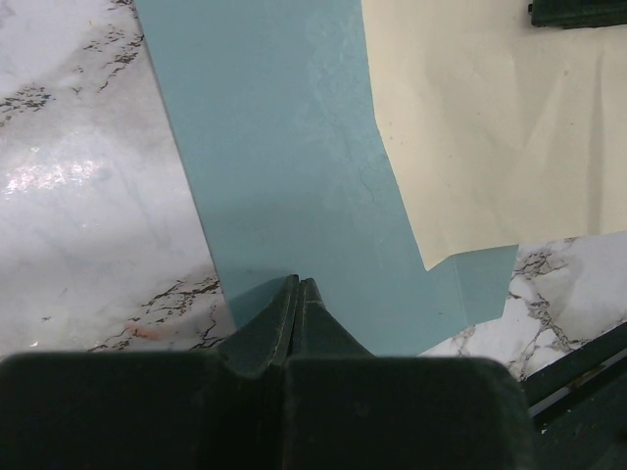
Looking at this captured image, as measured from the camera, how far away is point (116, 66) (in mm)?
124

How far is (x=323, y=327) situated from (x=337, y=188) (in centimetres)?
7.9

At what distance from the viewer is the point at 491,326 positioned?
203 millimetres

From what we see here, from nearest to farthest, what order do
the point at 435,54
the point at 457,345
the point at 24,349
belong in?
the point at 24,349
the point at 435,54
the point at 457,345

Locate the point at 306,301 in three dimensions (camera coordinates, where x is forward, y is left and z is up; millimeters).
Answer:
(115, 3, -18)

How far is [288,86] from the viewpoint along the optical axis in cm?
14.9

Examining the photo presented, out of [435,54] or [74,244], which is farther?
[435,54]

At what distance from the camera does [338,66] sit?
15.7cm

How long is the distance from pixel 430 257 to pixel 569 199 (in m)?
0.063

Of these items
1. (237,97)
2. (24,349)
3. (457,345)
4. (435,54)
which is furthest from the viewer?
(457,345)

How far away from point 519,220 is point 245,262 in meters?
0.126

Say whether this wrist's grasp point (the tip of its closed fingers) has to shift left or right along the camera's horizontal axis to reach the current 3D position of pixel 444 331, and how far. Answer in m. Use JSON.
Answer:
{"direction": "right", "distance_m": 0.070}

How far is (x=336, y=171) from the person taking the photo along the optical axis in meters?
0.159

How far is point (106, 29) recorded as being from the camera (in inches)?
4.82

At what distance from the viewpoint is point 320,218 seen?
158mm

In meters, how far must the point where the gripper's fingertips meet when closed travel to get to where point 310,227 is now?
0.025

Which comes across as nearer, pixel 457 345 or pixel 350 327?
pixel 350 327

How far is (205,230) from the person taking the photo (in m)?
0.139

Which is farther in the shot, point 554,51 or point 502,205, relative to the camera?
point 502,205

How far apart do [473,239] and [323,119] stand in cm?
9.3

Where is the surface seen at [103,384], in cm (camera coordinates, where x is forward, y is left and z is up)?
(3.2, 1.8, -1.2)

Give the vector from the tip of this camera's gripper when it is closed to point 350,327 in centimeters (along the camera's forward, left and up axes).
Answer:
(1.7, -2.1, -1.9)

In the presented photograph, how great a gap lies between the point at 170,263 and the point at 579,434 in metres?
0.271

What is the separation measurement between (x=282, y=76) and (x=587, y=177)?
0.131 meters

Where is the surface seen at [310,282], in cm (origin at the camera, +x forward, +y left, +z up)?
(13.7, 0.2, -1.5)

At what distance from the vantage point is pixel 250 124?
0.471ft

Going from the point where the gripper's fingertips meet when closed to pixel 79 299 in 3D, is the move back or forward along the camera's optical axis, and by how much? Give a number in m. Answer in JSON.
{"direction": "back", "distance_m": 0.026}
